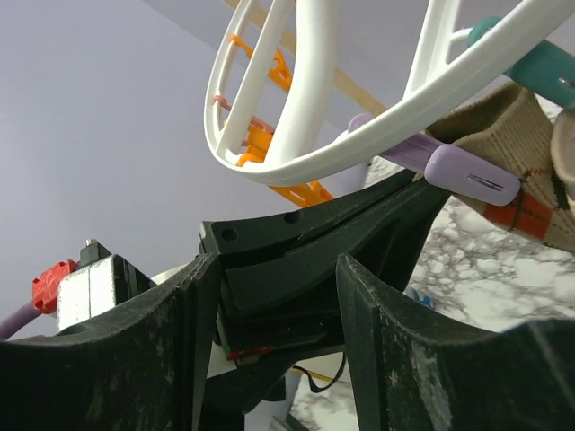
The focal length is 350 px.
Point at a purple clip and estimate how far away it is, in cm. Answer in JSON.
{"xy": [458, 171], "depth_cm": 14.8}
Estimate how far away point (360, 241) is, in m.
0.157
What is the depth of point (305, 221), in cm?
16.9
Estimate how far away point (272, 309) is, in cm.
14.9
